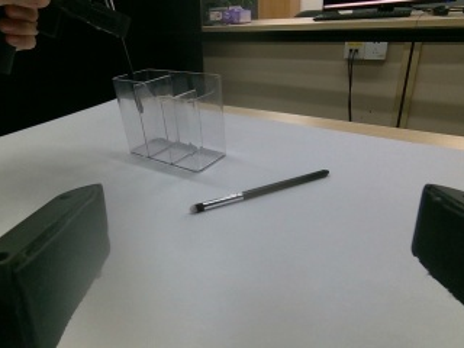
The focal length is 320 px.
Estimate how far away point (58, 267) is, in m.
0.068
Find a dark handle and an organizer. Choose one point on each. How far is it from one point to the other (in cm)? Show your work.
Dark handle: pixel (0, 54), depth ≈ 32.4 cm
Organizer: pixel (171, 103), depth ≈ 33.6 cm
Gap in the image plane ≈ 18.2 cm
Depth gap = 33.6 - 32.4 = 1.2 cm
Straight-line distance = sqrt(gap in the image plane^2 + depth gap^2) = sqrt(18.2^2 + 1.2^2) = 18.2 cm
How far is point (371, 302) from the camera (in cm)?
19.6
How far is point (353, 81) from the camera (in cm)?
143.4
